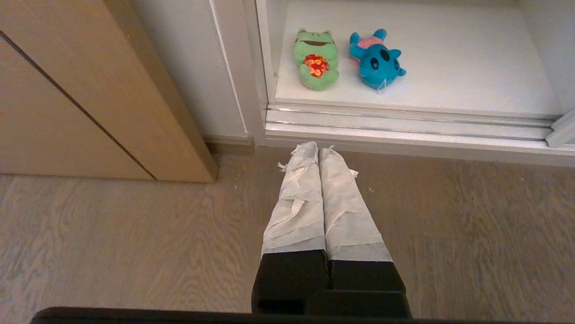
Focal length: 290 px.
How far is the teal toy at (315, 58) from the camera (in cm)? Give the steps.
Real size ~ 15.9 cm
Endpoints: (314, 32), (317, 90)
Size in pixels = sqrt((317 - 314)**2 + (90 - 32)**2) = 58 px
Distance from the camera = focal length * real size / size in pixels = 290 * 15.9 / 58 = 79.5 cm
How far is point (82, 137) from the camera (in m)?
0.564
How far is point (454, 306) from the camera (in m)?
0.635
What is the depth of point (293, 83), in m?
0.813
